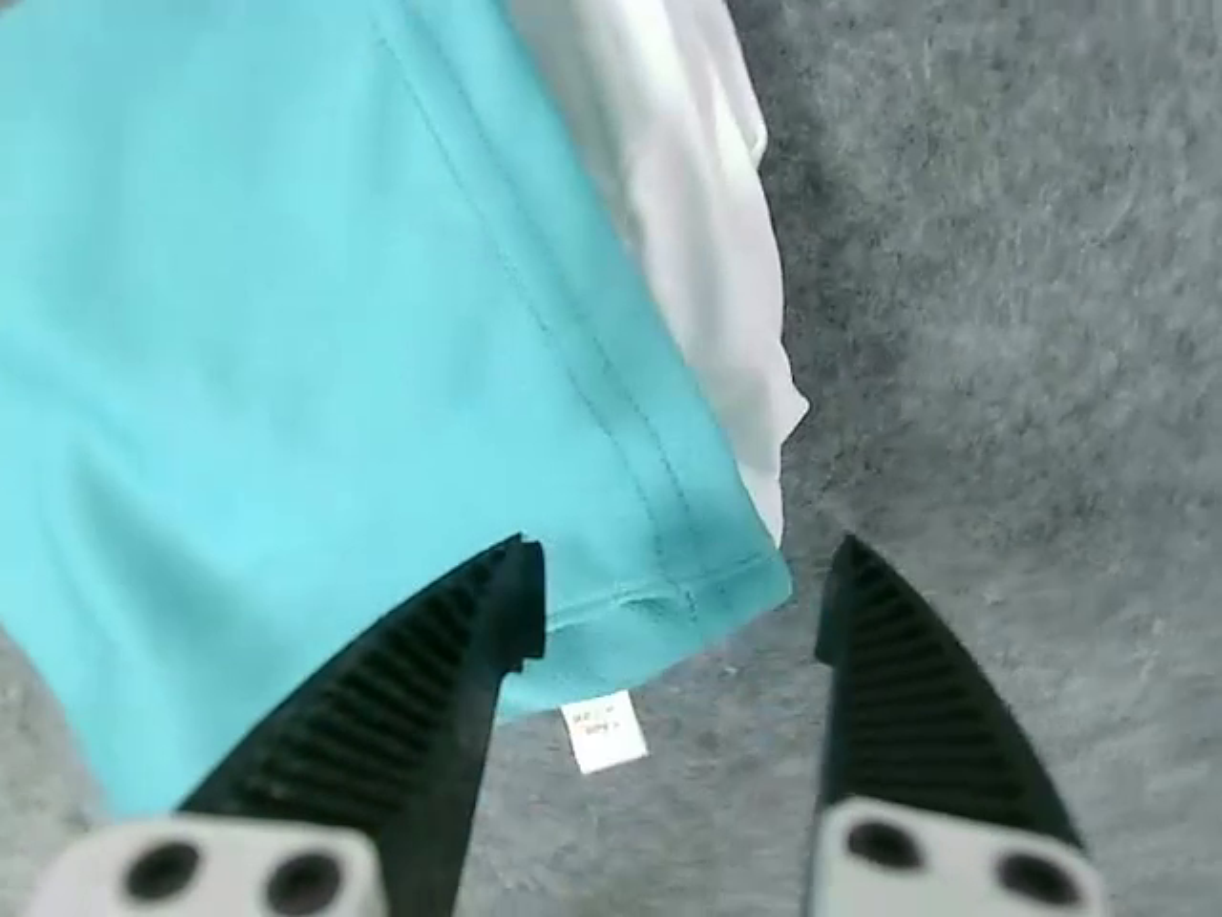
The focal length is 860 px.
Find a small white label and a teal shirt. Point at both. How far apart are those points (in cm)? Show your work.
Small white label: pixel (604, 730), depth ≈ 16.0 cm
Teal shirt: pixel (333, 335), depth ≈ 14.4 cm
Offset in the image plane ≈ 8.4 cm
Depth offset = 16.0 - 14.4 = 1.6 cm
Total distance = sqrt(offset in the image plane^2 + depth offset^2) = sqrt(8.4^2 + 1.6^2) = 8.6 cm
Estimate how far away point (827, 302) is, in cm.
19.0
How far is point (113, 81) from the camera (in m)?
0.135
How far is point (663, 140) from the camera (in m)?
0.151
